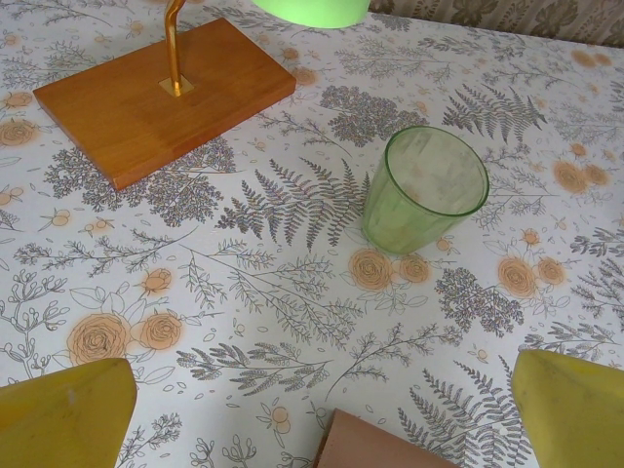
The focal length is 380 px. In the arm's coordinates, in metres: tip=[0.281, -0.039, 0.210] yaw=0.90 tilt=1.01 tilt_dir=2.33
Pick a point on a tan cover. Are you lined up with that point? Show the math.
Tan cover: at (352, 444)
Spot straight below the gripper: (261, 429)
Offset right in the picture ≈ 0.058 m
Offset up in the picture ≈ -0.009 m
Picture right, in the arm's axes = (cos(yaw), sin(yaw)) = (cos(0.90), sin(0.90)) = (0.622, 0.783)
Picture up, in the arm's axes = (-sin(yaw), cos(yaw)) = (-0.783, 0.622)
Move = offset right × picture right + offset up × picture up = 0.058 × (0.622, 0.783) + (-0.009) × (-0.783, 0.622) = (0.043, 0.040) m
Goal = tip + move = (0.281, -0.039) + (0.043, 0.040) = (0.324, 0.001) m
Distance to move = √(0.043² + 0.040²) = 0.059 m
Lined up (within 0.02 m)? 0.059 ≥ 0.02, so no
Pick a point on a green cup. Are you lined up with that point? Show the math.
Green cup: at (430, 180)
Spot straight below the gripper: (261, 429)
Offset right in the picture ≈ 0.129 m
Offset up in the picture ≈ 0.192 m
Picture right, in the arm's axes = (cos(yaw), sin(yaw)) = (cos(0.90), sin(0.90)) = (0.622, 0.783)
Picture up, in the arm's axes = (-sin(yaw), cos(yaw)) = (-0.783, 0.622)
Move = offset right × picture right + offset up × picture up = 0.129 × (0.622, 0.783) + 0.192 × (-0.783, 0.622) = (-0.070, 0.220) m
Goal = tip + move = (0.281, -0.039) + (-0.070, 0.220) = (0.211, 0.181) m
Distance to move = √((-0.070)² + 0.220²) = 0.231 m
Lined up (within 0.02 m)? 0.231 ≥ 0.02, so no
